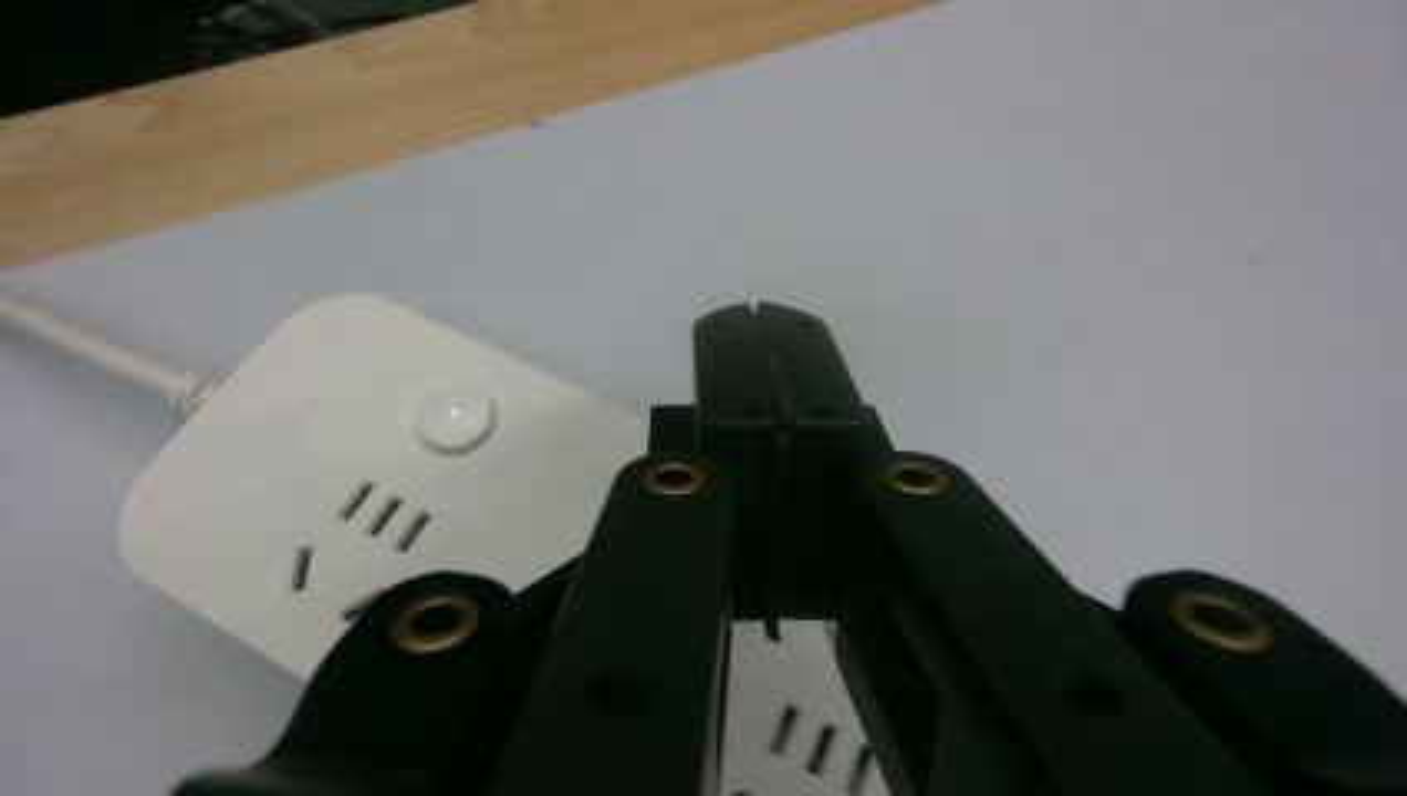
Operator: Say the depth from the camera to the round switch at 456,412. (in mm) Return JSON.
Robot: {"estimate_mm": 137}
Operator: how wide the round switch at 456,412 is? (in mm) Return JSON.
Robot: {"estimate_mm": 15}
